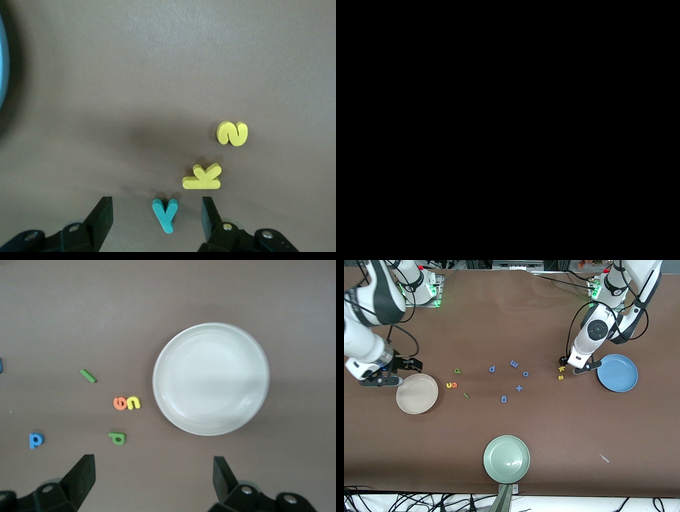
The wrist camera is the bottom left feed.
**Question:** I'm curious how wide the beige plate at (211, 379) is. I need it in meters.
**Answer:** 0.205

